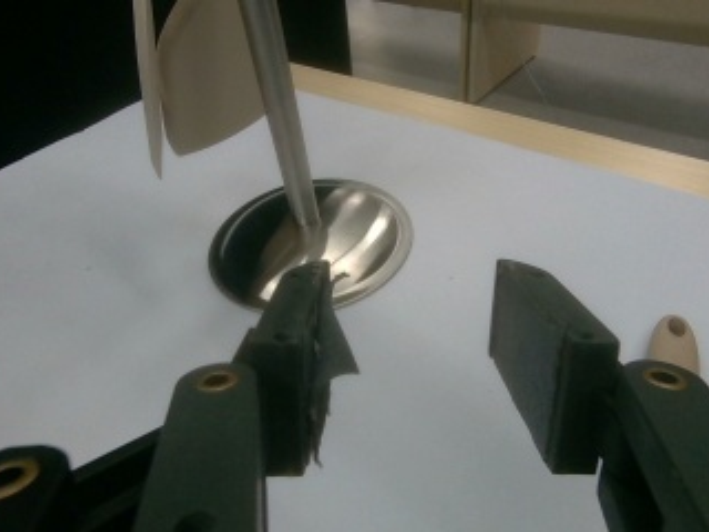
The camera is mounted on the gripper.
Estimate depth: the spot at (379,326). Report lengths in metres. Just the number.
0.287
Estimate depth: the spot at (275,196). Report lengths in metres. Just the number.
0.382
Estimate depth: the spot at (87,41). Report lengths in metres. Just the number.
0.651
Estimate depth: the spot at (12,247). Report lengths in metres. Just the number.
0.386
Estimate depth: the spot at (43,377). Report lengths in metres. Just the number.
0.289
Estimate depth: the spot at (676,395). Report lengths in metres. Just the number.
0.063
